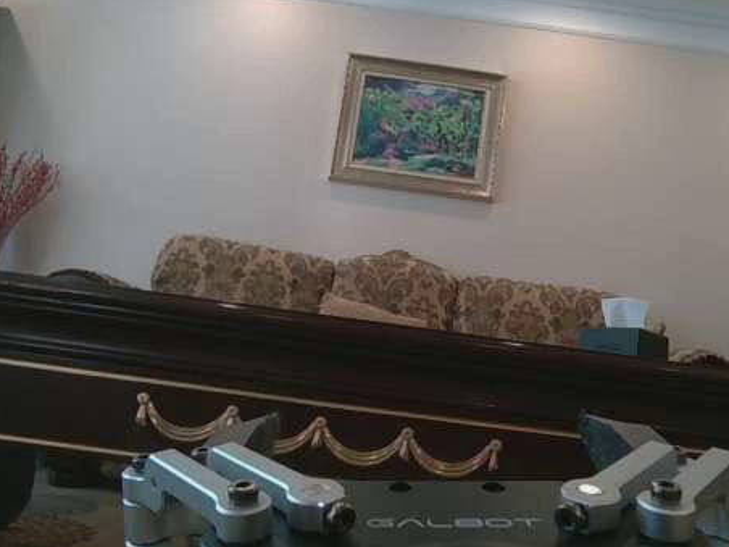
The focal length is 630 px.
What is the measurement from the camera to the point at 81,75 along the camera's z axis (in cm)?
323.2

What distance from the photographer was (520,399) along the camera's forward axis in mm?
774

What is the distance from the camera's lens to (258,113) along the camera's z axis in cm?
317.3

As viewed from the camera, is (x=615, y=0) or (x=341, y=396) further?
(x=615, y=0)

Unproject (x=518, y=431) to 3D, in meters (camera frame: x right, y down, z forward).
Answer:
(0.193, 0.198, 0.775)

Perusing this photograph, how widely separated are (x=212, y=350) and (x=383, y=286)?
1.937 m

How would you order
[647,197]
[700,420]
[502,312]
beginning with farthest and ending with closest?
[647,197], [502,312], [700,420]

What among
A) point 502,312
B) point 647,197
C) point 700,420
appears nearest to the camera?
point 700,420

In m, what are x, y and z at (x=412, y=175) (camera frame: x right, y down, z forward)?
(0.236, -0.482, 3.091)

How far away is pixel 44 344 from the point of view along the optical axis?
2.636ft

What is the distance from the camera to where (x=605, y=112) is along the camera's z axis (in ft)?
10.243

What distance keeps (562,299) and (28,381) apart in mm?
2247

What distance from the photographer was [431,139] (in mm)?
3117

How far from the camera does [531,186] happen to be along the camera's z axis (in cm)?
306.3

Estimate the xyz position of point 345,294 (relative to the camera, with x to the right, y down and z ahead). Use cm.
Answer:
(-7.5, 9.0, 270.1)

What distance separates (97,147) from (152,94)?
0.376 metres

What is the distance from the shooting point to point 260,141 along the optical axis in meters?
3.146

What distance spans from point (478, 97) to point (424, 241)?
2.579ft

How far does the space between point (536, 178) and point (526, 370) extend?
2.462m

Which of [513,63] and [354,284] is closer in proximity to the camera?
[354,284]

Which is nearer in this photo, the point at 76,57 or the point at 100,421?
the point at 100,421

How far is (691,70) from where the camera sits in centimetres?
315.4

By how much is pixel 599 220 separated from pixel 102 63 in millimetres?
2592
